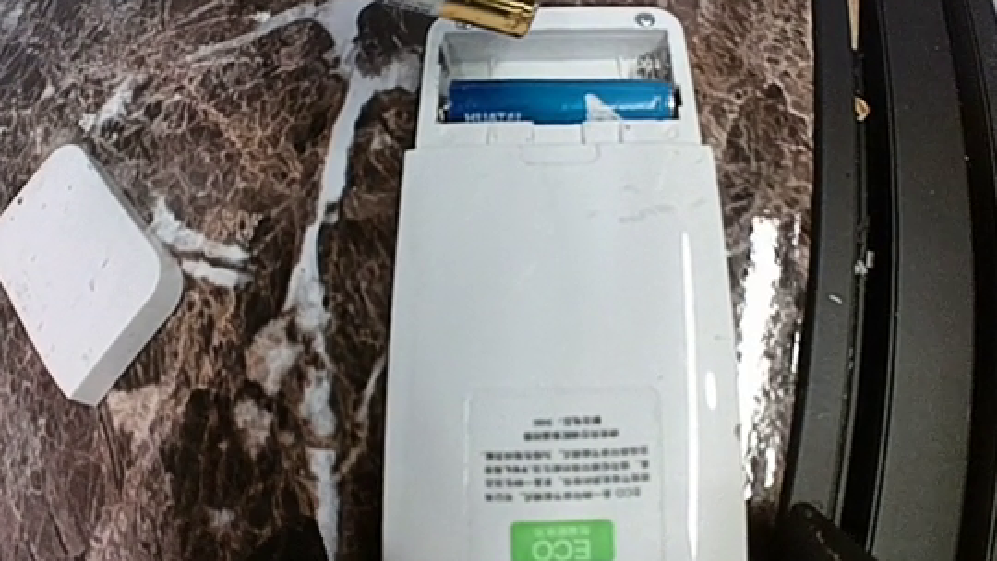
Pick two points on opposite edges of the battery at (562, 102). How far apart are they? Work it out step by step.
Real span ≈ 4.2 cm
Endpoints: (449, 102), (674, 102)
Span in pixels = 674 - 449 = 225 px
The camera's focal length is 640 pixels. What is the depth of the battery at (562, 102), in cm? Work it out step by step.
Distance from the camera = focal length * real span / span in pixels = 640 * 4.2 / 225 = 11.9 cm
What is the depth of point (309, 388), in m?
0.110
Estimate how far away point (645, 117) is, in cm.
11.3
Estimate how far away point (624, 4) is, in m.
0.142
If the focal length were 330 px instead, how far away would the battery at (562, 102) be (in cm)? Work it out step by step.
Distance from the camera = focal length * real span / span in pixels = 330 * 4.2 / 225 = 6.2 cm
